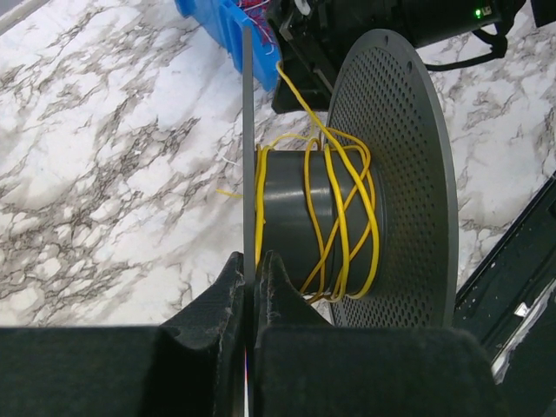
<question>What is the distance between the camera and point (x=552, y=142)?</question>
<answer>roughly 47.0 cm</answer>
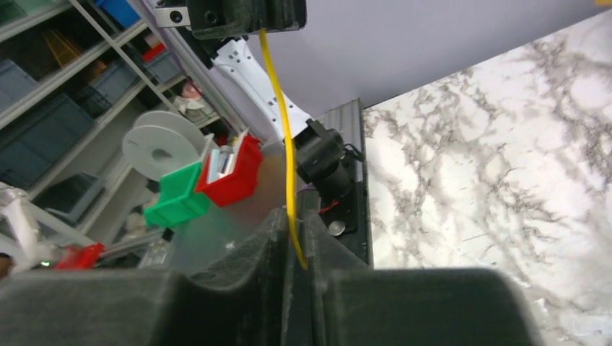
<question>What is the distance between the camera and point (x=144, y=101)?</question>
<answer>roughly 255.6 cm</answer>
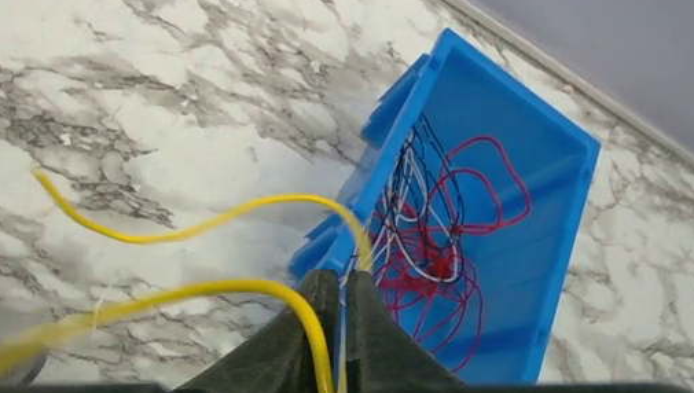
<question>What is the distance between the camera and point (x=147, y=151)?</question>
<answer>roughly 42.4 cm</answer>
